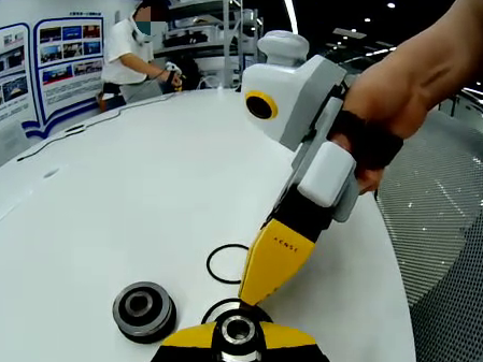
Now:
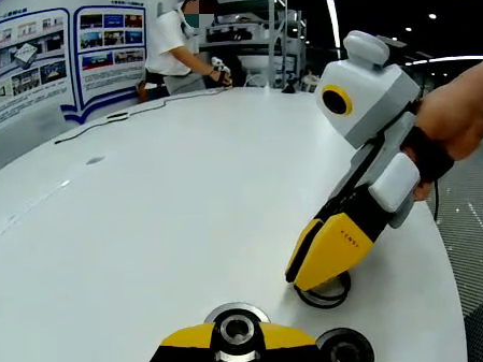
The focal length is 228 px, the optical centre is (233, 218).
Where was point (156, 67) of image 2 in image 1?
[113, 76]
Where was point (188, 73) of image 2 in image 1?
[144, 80]
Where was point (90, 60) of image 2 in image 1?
[51, 74]
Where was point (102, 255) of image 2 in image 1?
[54, 254]
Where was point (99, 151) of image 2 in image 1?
[56, 165]
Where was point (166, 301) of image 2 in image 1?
[100, 286]
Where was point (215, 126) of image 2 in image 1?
[162, 130]
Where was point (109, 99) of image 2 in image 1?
[70, 112]
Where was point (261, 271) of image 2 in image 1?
[181, 255]
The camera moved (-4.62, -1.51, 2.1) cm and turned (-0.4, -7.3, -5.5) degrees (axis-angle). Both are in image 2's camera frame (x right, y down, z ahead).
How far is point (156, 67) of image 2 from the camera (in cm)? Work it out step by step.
Same point in image 1: (113, 76)
Lens distortion: too large to triangulate
Depth ≈ 116.5 cm
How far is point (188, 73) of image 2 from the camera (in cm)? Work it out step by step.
Same point in image 1: (144, 80)
Lens distortion: too large to triangulate
Depth ≈ 132.3 cm
